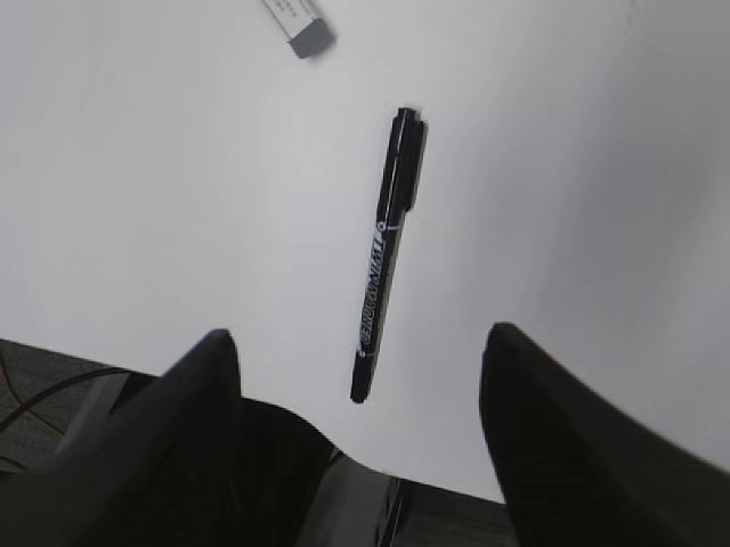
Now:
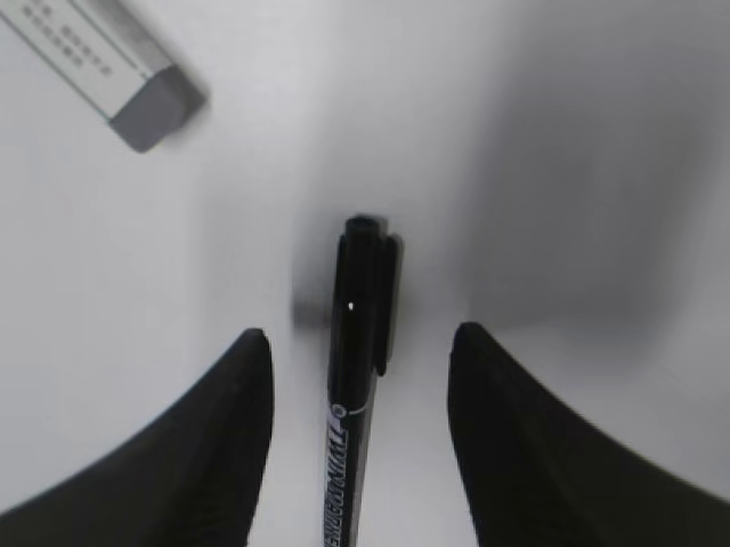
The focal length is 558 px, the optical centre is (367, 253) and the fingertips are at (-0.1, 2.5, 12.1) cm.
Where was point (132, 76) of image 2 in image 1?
[306, 18]
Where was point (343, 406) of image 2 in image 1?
[384, 222]
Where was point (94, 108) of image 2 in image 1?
[284, 33]
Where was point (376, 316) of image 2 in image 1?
[408, 168]
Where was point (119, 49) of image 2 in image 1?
[303, 4]
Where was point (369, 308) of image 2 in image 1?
[404, 163]
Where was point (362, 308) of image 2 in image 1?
[401, 159]
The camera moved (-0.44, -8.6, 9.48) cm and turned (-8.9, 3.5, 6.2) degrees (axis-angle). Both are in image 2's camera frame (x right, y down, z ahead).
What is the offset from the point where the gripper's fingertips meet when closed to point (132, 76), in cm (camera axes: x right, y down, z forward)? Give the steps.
In image 1: (306, 18)
Lens distortion: small
With the camera's turn undone = (306, 18) rotated by (8.9, -3.5, -6.2) degrees = (232, -84)
Shift in y = -84 − 76 = -160 px
Pixels from centre = -84 − 253 = -337 px
Depth = (focal length × move down − pixels from centre × move ahead) / shift = (558 × (-8.6) − (-337) × 9.48) / (-160) = (-4798.8 − (-3194.76)) / (-160) = -1604.04 / (-160) = 10.0 cm
Right of the camera = (x − centre x) × depth / focal length = (132 − 367) × 10.0 / 558 = -4.2 cm
Down from the camera = (y − centre y) × depth / focal length = (76 − 253) × 10.0 / 558 = -3.2 cm
From the fingertips = (right, down, depth) − fingertips = (-4.2, -3.2, 10.0) − (-0.1, 2.5, 12.1) = (-4.1, -5.7, -2.1) cm
Would the fingertips close on that exact spot? no
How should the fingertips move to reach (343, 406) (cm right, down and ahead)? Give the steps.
In image 1: (384, 222)
Lens distortion: small
With the camera's turn undone = (384, 222) rotated by (8.9, -3.5, -6.2) degrees = (342, 134)
Shift in y = 134 − 406 = -272 px
Pixels from centre = 134 − 253 = -119 px
Depth = (focal length × move down − pixels from centre × move ahead) / shift = (558 × (-8.6) − (-119) × 9.48) / (-272) = (-4798.8 − (-1128.12)) / (-272) = -3670.68 / (-272) = 13.5 cm
Right of the camera = (x − centre x) × depth / focal length = (343 − 367) × 13.5 / 558 = -0.6 cm
Down from the camera = (y − centre y) × depth / focal length = (406 − 253) × 13.5 / 558 = 3.7 cm
From the fingertips = (right, down, depth) − fingertips = (-0.6, 3.7, 13.5) − (-0.1, 2.5, 12.1) = (-0.5, 1.2, 1.4) cm
Would the fingertips close on that exact spot? maybe
